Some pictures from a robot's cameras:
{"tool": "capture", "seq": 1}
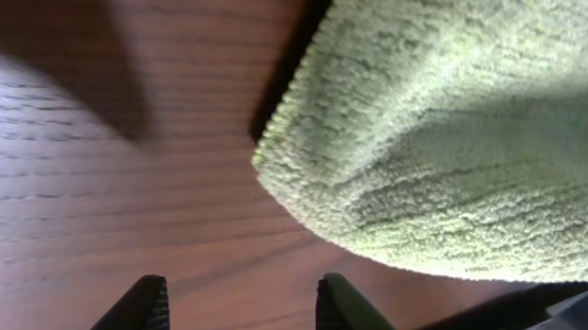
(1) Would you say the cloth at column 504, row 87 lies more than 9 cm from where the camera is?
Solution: Yes.
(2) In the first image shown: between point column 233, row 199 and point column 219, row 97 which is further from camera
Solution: Point column 233, row 199.
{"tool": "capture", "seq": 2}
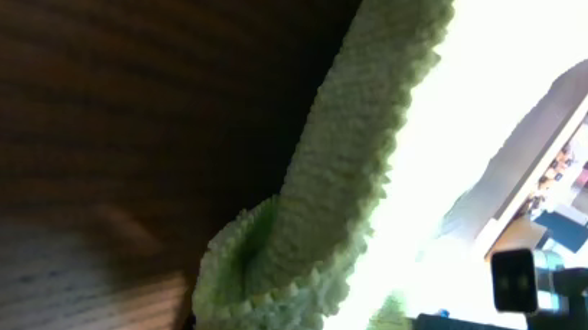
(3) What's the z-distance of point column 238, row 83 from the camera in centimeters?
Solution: 7.5 cm.
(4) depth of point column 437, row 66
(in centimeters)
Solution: 7.5 cm.
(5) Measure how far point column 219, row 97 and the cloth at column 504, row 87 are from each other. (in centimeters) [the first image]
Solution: 9.0 cm.
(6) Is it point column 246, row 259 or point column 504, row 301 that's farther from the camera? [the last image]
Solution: Point column 504, row 301.
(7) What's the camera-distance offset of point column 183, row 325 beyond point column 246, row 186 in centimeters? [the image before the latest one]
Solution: 5.3 cm.
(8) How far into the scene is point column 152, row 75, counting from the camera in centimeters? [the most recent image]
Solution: 6.0 cm.
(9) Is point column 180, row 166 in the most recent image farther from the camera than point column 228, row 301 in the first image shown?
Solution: No.
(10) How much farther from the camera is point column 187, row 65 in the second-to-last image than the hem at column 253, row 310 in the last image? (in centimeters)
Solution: 2.4 cm.
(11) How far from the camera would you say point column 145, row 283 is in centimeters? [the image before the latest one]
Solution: 8.6 cm.
